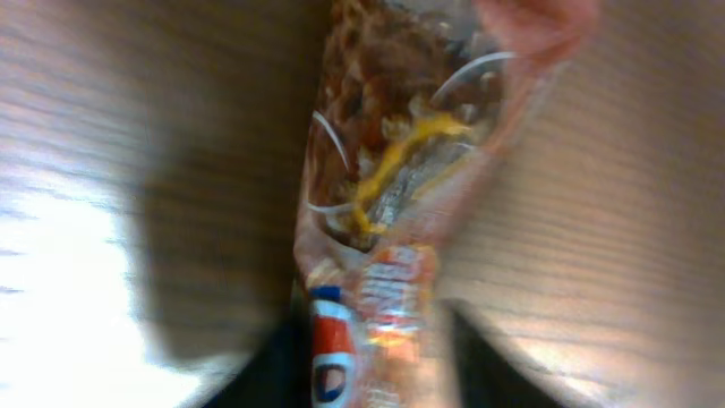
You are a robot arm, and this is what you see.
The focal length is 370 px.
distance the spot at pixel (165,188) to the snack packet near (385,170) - 4.6 centimeters
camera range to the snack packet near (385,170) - 7.3 centimeters
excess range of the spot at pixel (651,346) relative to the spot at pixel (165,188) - 8.0 centimeters
